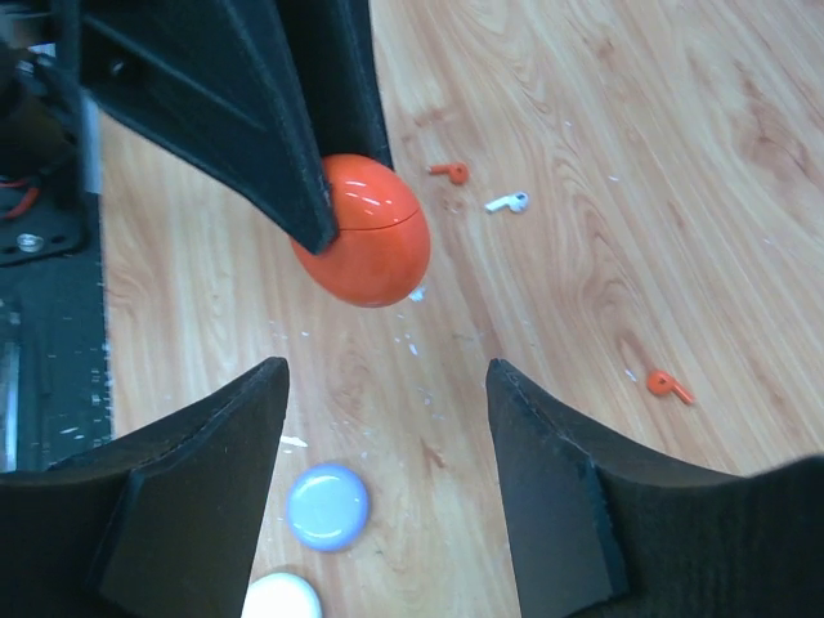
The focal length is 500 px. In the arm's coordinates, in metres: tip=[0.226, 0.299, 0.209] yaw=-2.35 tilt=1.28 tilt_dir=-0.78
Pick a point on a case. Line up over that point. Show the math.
Case: at (367, 238)
Spot straight below the gripper: (394, 455)
Error right in the image: about -0.005 m
Error up in the image: about 0.031 m
Image right, in the arm's axes = (cos(yaw), sin(yaw)) = (cos(-2.35), sin(-2.35)) = (-0.703, -0.711)
Image up, in the arm's axes = (-sin(yaw), cos(yaw)) = (0.711, -0.703)
Move = error right * image right + error up * image up = -0.005 * (-0.703, -0.711) + 0.031 * (0.711, -0.703) = (0.026, -0.018) m
New position = tip + move = (0.226, 0.299) + (0.026, -0.018) = (0.252, 0.281) m
Distance to move = sqrt(0.026^2 + (-0.018)^2) = 0.032 m
Lined up to begin with (within 0.02 m)? 0.032 >= 0.02, so no
